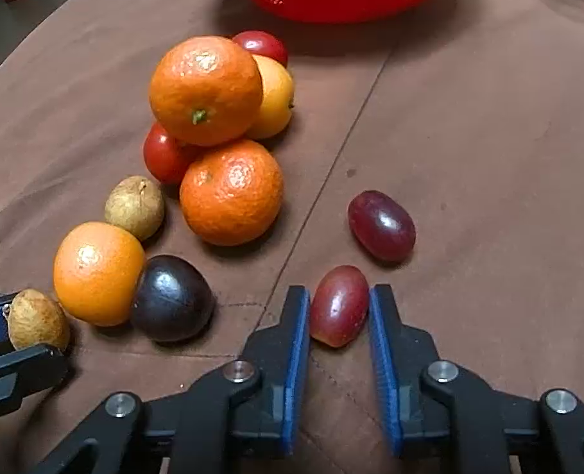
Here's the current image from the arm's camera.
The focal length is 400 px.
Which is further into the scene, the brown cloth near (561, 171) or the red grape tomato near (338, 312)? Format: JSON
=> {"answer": "brown cloth"}
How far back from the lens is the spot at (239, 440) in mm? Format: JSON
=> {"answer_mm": 71}
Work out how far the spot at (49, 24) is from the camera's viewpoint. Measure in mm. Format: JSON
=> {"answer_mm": 320}
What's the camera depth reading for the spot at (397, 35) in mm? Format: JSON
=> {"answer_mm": 203}
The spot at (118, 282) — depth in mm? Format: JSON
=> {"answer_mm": 122}
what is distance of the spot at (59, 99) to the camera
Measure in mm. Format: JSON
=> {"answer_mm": 229}
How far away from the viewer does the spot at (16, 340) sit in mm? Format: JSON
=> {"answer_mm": 116}
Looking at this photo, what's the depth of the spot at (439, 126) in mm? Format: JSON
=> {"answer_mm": 164}
